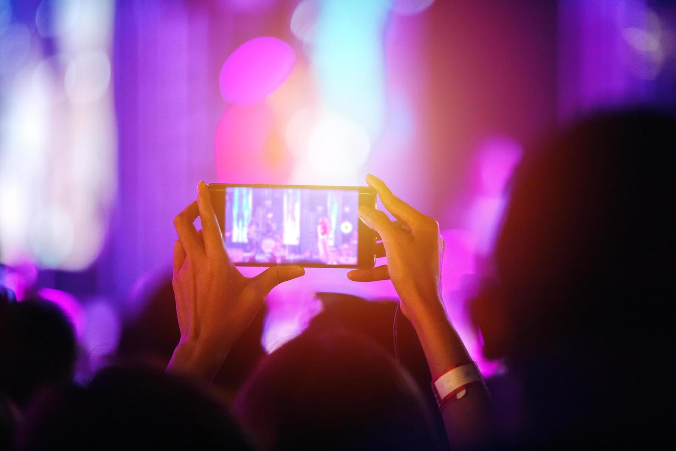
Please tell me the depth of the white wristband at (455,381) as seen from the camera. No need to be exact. About 0.47m.
